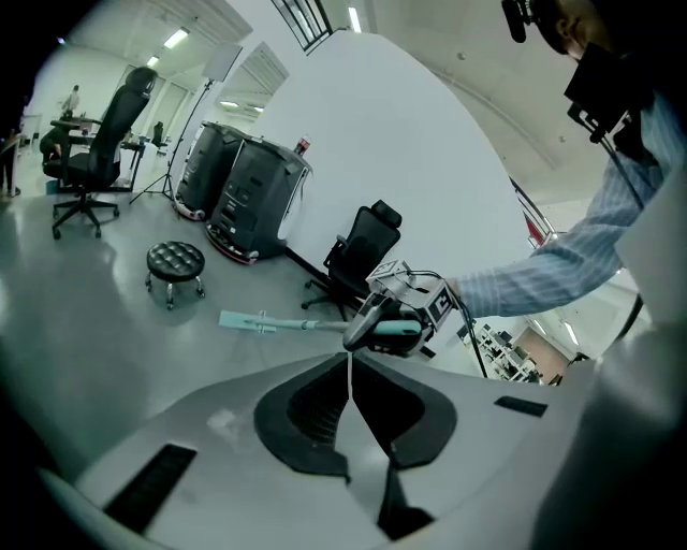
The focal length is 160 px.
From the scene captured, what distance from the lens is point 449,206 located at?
4.900ft

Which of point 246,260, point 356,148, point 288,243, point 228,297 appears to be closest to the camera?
point 228,297

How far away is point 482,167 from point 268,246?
8.257ft

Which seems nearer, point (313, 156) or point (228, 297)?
point (228, 297)

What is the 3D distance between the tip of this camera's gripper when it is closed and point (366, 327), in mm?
155

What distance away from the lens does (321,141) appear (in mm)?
1508

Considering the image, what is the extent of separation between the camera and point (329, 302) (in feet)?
5.608

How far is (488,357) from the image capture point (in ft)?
17.231

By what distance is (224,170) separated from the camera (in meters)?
1.270

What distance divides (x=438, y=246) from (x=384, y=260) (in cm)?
61.4

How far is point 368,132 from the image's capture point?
55.72 inches

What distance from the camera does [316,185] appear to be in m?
1.651

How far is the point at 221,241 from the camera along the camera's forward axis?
1228mm

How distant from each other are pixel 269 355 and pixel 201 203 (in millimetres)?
1725

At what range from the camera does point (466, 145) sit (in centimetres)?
127.0

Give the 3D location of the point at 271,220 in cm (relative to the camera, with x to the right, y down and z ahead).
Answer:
(-69.9, -50.7, 137.8)

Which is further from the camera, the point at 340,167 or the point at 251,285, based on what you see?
the point at 340,167

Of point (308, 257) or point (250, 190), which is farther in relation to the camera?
point (308, 257)

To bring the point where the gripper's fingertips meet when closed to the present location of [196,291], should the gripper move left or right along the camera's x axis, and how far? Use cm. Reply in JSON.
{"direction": "left", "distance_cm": 93.2}

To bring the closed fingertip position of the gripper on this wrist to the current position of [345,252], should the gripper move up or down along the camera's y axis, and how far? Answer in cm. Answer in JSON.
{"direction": "up", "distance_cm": 28.2}

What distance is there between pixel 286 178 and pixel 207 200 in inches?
39.01

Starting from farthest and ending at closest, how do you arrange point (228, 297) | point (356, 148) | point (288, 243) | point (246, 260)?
1. point (288, 243)
2. point (356, 148)
3. point (246, 260)
4. point (228, 297)

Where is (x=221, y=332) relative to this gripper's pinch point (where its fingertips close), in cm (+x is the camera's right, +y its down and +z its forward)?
(-71.7, 27.0, 65.0)

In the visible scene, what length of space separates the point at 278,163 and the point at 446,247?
1.802 m

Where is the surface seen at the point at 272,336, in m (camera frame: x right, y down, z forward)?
(-0.484, 0.398, 0.963)

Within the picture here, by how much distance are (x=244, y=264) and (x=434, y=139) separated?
2.347 metres

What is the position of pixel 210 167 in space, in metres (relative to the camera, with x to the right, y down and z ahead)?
(-1.368, -1.096, 1.166)
